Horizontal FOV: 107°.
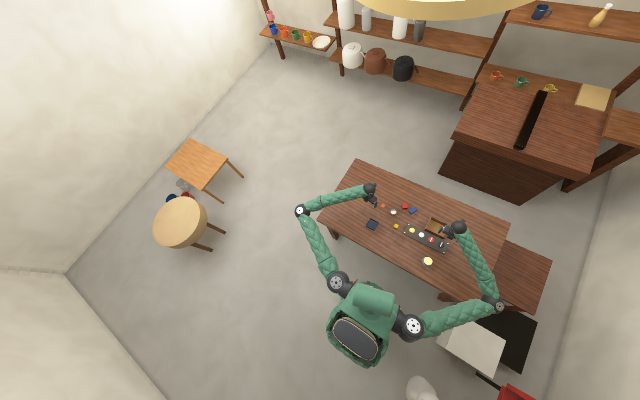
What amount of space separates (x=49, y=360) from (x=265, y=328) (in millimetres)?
1829

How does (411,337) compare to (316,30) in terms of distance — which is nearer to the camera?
(411,337)

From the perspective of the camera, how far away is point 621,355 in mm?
1546

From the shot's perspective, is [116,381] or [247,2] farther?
[247,2]

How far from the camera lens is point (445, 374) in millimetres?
2077

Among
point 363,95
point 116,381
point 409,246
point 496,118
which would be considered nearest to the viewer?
point 409,246

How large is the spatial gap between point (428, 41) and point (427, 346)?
2.947m

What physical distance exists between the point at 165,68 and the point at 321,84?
2162 mm

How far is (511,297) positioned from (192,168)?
3381mm

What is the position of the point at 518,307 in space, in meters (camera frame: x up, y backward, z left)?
(-0.787, -1.732, -1.453)

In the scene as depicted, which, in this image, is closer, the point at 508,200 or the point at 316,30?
the point at 508,200

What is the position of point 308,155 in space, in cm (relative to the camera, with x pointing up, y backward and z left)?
(61.1, -325.0, 15.8)

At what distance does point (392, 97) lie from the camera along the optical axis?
3.382 metres

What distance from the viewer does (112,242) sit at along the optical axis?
3268 millimetres

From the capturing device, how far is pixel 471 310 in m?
1.370

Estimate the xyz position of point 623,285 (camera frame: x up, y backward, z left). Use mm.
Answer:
(-637, -1762, -2260)

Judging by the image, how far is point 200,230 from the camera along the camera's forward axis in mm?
2511

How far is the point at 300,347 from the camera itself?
235.9 cm

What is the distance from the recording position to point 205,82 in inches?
145.07

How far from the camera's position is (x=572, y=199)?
2.442 m

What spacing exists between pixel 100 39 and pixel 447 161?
3.925 m

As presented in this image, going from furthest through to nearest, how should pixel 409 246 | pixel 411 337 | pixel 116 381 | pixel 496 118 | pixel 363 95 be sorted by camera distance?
1. pixel 363 95
2. pixel 116 381
3. pixel 496 118
4. pixel 409 246
5. pixel 411 337

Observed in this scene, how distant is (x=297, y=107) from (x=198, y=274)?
8.836 ft
